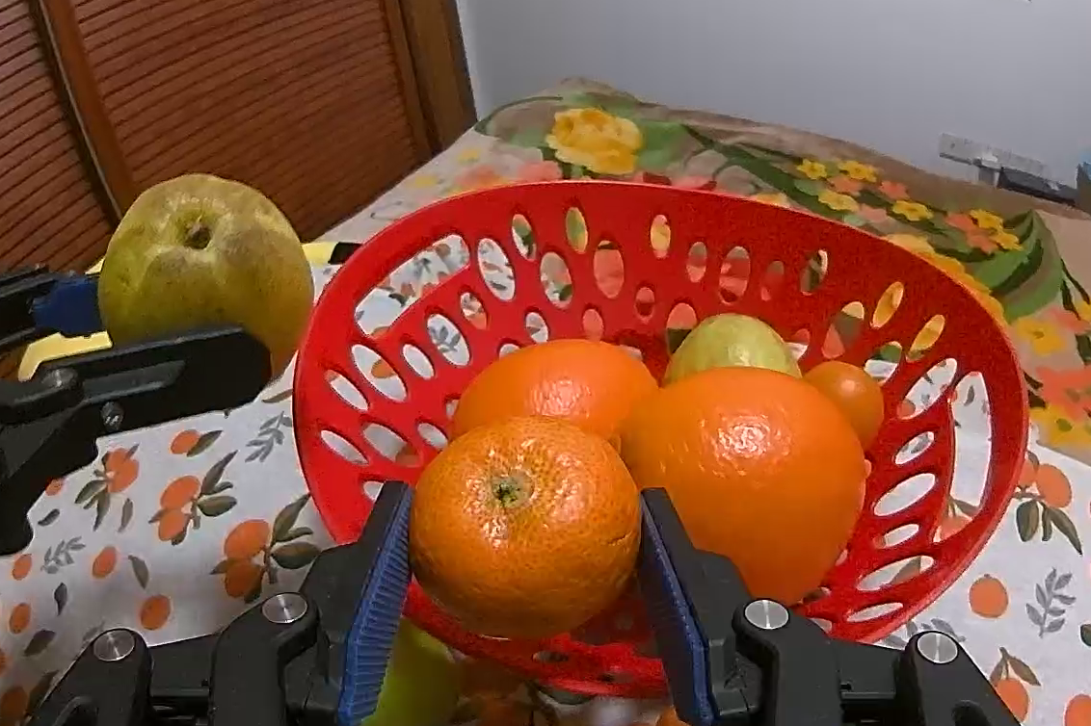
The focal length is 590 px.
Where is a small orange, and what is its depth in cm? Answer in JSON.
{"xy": [525, 516], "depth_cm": 9.8}
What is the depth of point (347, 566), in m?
0.088
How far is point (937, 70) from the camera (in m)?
1.396
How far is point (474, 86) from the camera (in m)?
2.300
